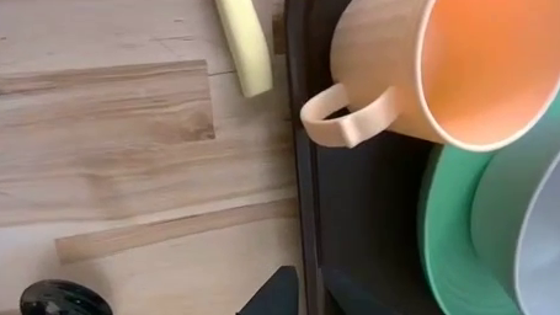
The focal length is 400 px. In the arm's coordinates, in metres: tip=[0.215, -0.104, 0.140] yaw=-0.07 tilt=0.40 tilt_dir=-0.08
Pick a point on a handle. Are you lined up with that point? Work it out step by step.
Handle: pixel (344, 132)
Going straight down, the gripper lands at: (196, 171)
Offset right in the picture ≈ 0.048 m
Offset up in the picture ≈ 0.030 m
Picture right, in the arm's axes = (cos(yaw), sin(yaw)) = (cos(-0.07), sin(-0.07)) = (0.998, -0.070)
Picture up, in the arm's axes = (-sin(yaw), cos(yaw)) = (0.070, 0.998)
Move = offset right × picture right + offset up × picture up = 0.048 × (0.998, -0.070) + 0.030 × (0.070, 0.998) = (0.050, 0.027) m
Goal = tip + move = (0.215, -0.104) + (0.050, 0.027) = (0.265, -0.077) m
Length of the move = √(0.050² + 0.027²) = 0.057 m
Lined up (within 0.02 m)? 0.057 ≥ 0.02, so no
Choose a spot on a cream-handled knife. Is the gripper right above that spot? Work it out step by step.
Cream-handled knife: pixel (243, 30)
Going straight down, the gripper lands at: (196, 171)
Offset right in the picture ≈ 0.026 m
Offset up in the picture ≈ 0.076 m
Picture right, in the arm's axes = (cos(yaw), sin(yaw)) = (cos(-0.07), sin(-0.07)) = (0.998, -0.070)
Picture up, in the arm's axes = (-sin(yaw), cos(yaw)) = (0.070, 0.998)
Move = offset right × picture right + offset up × picture up = 0.026 × (0.998, -0.070) + 0.076 × (0.070, 0.998) = (0.031, 0.074) m
Goal = tip + move = (0.215, -0.104) + (0.031, 0.074) = (0.246, -0.030) m
Length of the move = √(0.031² + 0.074²) = 0.080 m
Lined up (within 0.02 m)? 0.080 ≥ 0.02, so no
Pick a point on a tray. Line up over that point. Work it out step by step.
Tray: pixel (358, 203)
Going straight down, the gripper lands at: (196, 171)
Offset right in the picture ≈ 0.108 m
Offset up in the picture ≈ -0.030 m
Picture right, in the arm's axes = (cos(yaw), sin(yaw)) = (cos(-0.07), sin(-0.07)) = (0.998, -0.070)
Picture up, in the arm's axes = (-sin(yaw), cos(yaw)) = (0.070, 0.998)
Move = offset right × picture right + offset up × picture up = 0.108 × (0.998, -0.070) + (-0.030) × (0.070, 0.998) = (0.106, -0.037) m
Goal = tip + move = (0.215, -0.104) + (0.106, -0.037) = (0.321, -0.141) m
Length of the move = √(0.106² + (-0.037)²) = 0.112 m
Lined up already (within 0.02 m)? 0.112 ≥ 0.02, so no
